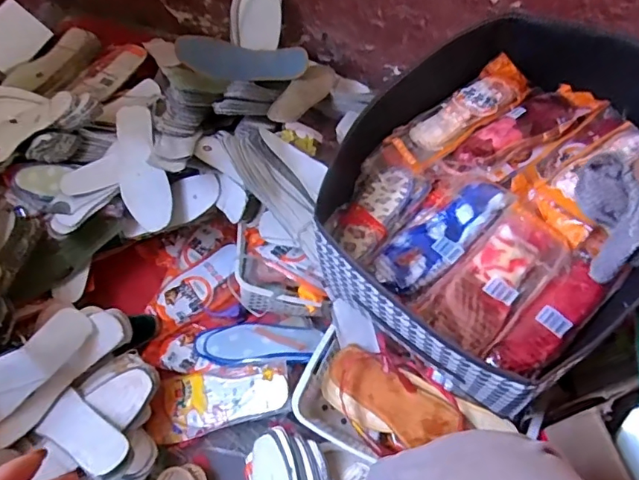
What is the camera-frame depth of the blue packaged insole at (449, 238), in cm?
60.4
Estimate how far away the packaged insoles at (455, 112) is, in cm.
69.0
